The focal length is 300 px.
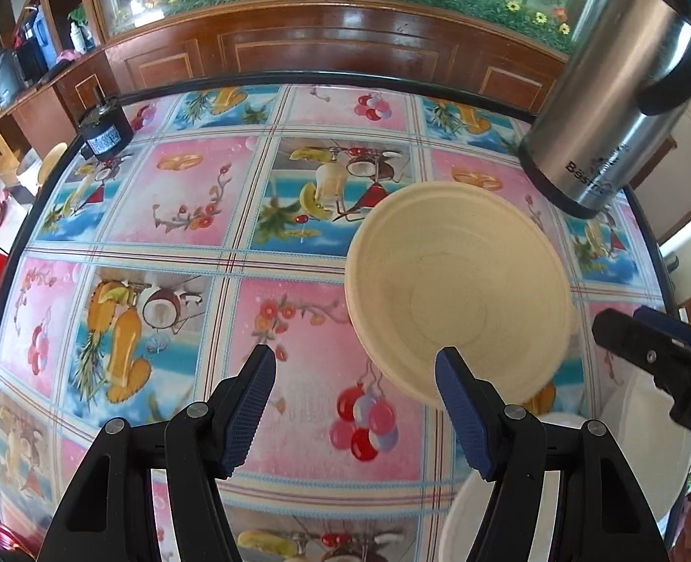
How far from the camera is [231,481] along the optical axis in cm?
14.2

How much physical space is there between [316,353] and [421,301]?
0.077 m

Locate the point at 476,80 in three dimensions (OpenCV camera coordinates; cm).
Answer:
(45.1, -69.9, 81.4)

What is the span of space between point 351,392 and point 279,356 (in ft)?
0.158

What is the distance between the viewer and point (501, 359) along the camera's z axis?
17.8 cm

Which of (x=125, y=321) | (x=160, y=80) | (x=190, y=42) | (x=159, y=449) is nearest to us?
(x=159, y=449)

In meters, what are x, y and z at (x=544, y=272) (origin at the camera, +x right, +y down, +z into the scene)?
(0.132, -0.005, 0.169)

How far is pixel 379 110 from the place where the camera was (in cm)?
28.4

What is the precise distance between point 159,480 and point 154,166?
0.271 metres

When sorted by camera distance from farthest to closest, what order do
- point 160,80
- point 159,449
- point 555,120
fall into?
point 160,80
point 555,120
point 159,449

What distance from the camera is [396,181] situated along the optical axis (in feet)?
0.794

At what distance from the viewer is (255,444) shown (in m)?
0.154

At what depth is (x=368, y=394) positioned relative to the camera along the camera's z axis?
17.0cm

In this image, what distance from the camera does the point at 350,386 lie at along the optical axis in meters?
0.172

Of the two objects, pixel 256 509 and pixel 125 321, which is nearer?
pixel 256 509

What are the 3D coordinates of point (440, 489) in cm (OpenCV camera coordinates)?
(5.7, 12.7, 14.5)

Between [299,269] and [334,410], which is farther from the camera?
[299,269]

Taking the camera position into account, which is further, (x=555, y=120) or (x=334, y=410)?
(x=555, y=120)

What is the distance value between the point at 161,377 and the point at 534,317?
0.247 metres

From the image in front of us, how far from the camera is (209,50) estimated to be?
72.2 cm

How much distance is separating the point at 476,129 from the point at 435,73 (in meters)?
0.766

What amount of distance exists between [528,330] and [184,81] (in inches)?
18.58

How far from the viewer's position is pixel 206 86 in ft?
0.974
